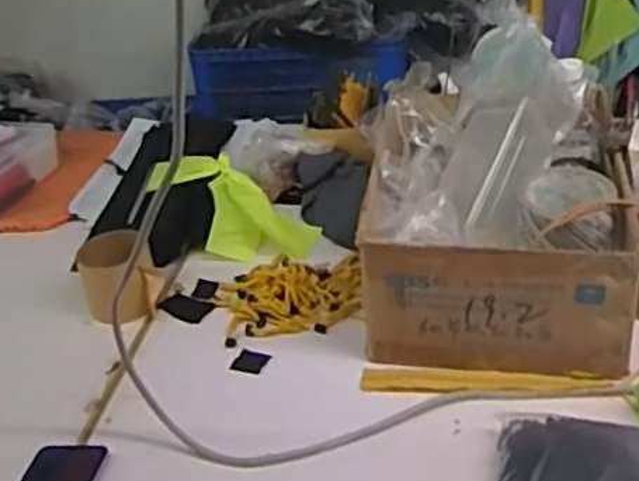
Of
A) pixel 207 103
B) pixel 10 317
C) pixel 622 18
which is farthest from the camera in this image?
pixel 207 103

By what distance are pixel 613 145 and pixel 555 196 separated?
0.303ft

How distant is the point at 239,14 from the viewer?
244.6cm

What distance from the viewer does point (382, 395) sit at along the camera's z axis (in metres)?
0.833

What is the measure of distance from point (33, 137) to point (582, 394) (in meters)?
0.848

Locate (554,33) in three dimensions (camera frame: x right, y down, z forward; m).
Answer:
(0.639, -0.564, 2.255)

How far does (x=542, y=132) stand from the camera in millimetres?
924

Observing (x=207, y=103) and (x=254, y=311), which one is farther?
(x=207, y=103)

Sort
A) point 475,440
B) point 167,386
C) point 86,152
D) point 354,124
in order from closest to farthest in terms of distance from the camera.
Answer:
point 475,440 < point 167,386 < point 354,124 < point 86,152

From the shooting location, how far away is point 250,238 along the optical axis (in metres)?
1.073

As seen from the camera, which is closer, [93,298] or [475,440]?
[475,440]

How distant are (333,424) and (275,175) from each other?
0.444 metres

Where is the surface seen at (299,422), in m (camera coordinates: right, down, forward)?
(-0.019, 0.174, 0.812)

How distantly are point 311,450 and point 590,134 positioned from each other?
489mm

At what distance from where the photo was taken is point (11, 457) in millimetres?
842

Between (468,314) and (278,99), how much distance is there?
158.7 cm

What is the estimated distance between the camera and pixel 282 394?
84.6cm

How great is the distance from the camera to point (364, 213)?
2.744 feet

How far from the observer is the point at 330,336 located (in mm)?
908

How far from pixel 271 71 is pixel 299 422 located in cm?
158.7

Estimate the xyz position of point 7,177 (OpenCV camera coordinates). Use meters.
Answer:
(-0.446, -0.089, 1.176)

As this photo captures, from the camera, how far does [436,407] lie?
814mm

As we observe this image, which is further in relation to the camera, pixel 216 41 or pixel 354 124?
pixel 216 41
